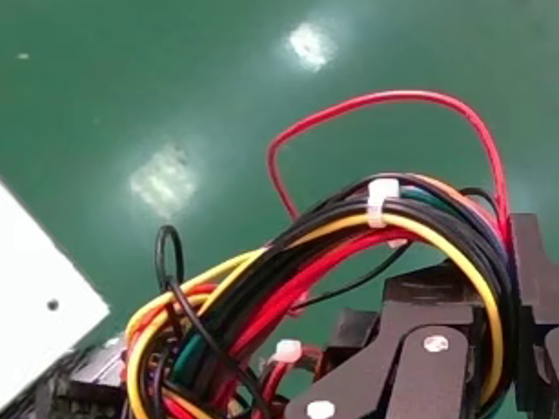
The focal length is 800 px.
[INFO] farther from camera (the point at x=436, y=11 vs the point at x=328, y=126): The point at x=436, y=11.
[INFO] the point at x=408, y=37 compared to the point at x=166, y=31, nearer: The point at x=166, y=31.
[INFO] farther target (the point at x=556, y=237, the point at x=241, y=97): The point at x=556, y=237.
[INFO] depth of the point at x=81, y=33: 157 cm.
